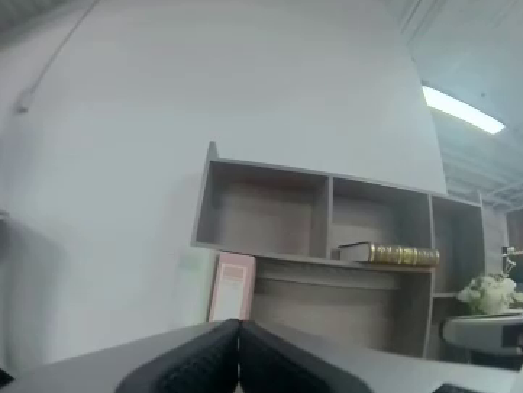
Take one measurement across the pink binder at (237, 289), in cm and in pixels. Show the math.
Actual size ≈ 6.3 cm
Opposite edges: (214, 286), (252, 291)
Apparent size = sqrt((252 - 214)^2 + (291 - 286)^2) = 38 px
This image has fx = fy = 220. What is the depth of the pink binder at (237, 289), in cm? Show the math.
Depth = focal length * actual size / apparent size = 220 * 6.3 / 38 = 36.5 cm
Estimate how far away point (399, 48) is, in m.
0.818
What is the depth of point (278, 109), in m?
0.722
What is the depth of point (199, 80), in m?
0.765
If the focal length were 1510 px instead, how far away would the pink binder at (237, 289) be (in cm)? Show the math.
Depth = focal length * actual size / apparent size = 1510 * 6.3 / 38 = 250.3 cm
